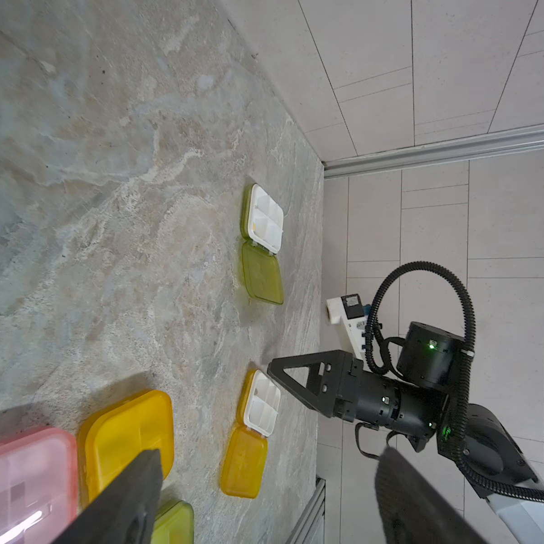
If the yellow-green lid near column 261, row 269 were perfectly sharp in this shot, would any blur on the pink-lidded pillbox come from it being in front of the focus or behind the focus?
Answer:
in front of the focus
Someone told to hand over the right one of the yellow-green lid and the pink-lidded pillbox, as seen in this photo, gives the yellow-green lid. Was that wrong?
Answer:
no
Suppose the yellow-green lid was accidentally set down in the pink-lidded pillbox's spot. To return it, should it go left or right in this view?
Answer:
right
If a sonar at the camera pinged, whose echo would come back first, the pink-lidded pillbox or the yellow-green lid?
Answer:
the pink-lidded pillbox
